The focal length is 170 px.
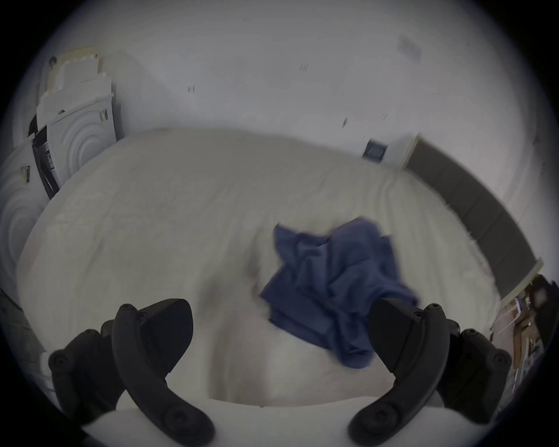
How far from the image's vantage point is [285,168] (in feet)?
1.72

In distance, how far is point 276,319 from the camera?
0.20 meters

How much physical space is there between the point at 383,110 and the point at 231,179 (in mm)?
1123

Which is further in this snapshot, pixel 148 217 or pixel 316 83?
pixel 316 83

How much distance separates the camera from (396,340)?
0.05 meters

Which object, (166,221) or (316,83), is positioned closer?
(166,221)

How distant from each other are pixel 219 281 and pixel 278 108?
984 millimetres

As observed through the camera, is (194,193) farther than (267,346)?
Yes

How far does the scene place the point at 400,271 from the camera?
29.5 centimetres

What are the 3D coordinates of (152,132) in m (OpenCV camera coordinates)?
(-0.764, -0.552, 0.697)

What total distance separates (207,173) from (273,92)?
0.72m

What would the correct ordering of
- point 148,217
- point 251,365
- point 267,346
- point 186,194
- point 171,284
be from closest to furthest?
point 251,365
point 267,346
point 171,284
point 148,217
point 186,194

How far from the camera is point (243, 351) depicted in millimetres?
165

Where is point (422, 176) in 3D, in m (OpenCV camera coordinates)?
(0.958, -0.322, 0.813)

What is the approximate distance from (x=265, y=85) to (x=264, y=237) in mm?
924

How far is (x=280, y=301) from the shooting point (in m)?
0.21

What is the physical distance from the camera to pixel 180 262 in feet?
0.76

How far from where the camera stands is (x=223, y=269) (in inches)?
9.52

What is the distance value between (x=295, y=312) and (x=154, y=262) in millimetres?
235

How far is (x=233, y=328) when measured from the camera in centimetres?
18.4

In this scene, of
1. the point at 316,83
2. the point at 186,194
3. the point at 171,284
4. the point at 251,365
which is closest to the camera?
the point at 251,365

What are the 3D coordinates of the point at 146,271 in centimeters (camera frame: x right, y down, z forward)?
(-21.6, 7.6, 20.6)

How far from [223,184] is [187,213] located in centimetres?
12.6
